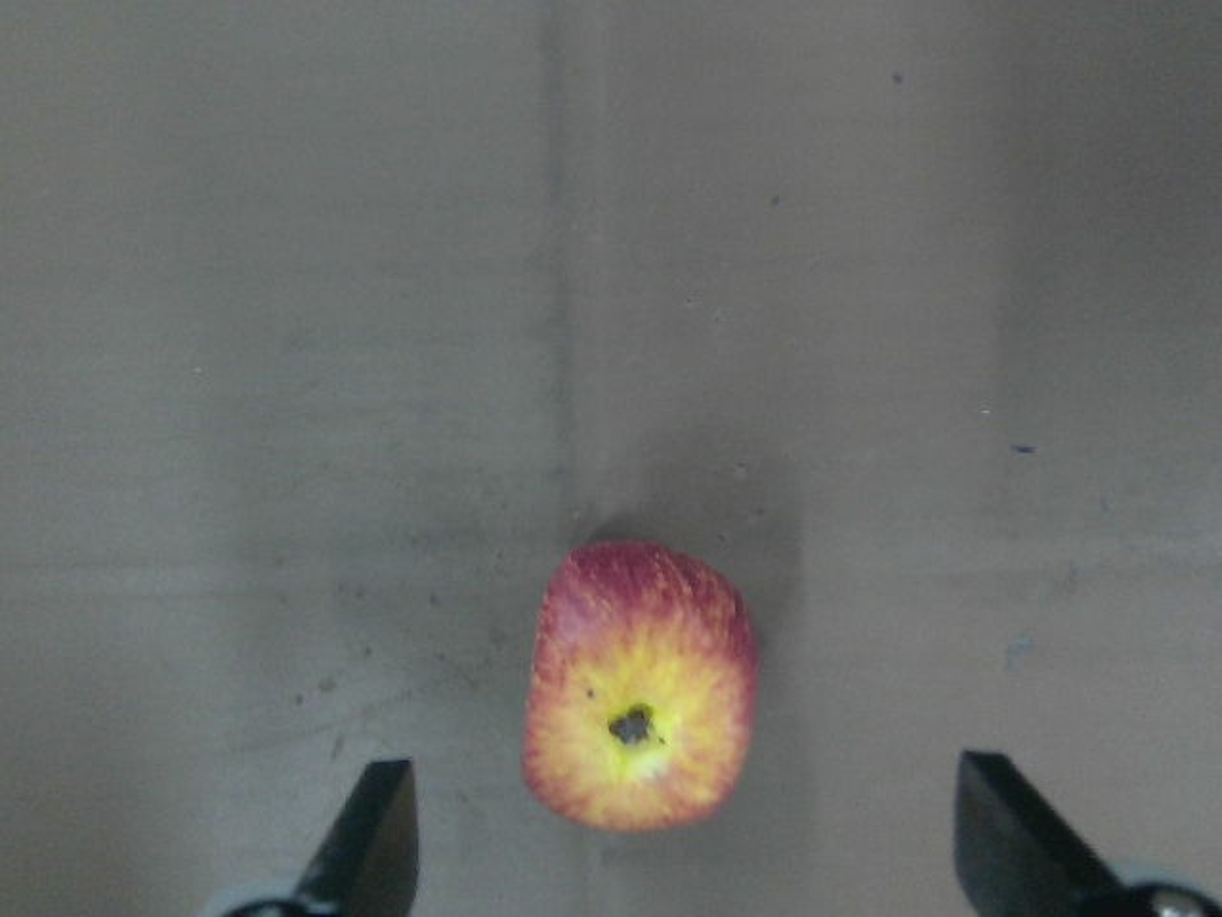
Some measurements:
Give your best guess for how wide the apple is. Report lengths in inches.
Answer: 2 in
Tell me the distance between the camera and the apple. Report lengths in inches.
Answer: 8 in
